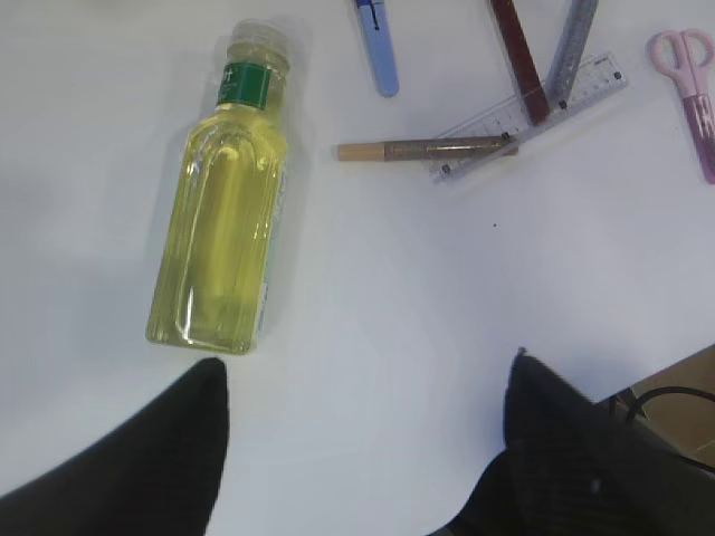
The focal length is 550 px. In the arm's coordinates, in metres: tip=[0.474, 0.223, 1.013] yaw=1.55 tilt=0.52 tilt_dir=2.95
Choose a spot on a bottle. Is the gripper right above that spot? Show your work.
Bottle: at (209, 295)
Where the gripper would land: (327, 350)
Offset right in the image ~ -0.068 m
Offset up in the image ~ 0.033 m
Image right, in the arm's axes = (cos(yaw), sin(yaw)) = (cos(1.55), sin(1.55)) = (0.021, 1.000)
Image up, in the arm's axes = (-sin(yaw), cos(yaw)) = (-1.000, 0.021)
Move = offset right * image right + offset up * image up = -0.068 * (0.021, 1.000) + 0.033 * (-1.000, 0.021) = (-0.034, -0.067) m
New position = tip + move = (0.474, 0.223) + (-0.034, -0.067) = (0.440, 0.156) m
Length of the move = sqrt((-0.034)**2 + (-0.067)**2) = 0.075 m
Lined up (within 0.02 m)? 0.075 >= 0.02, so no
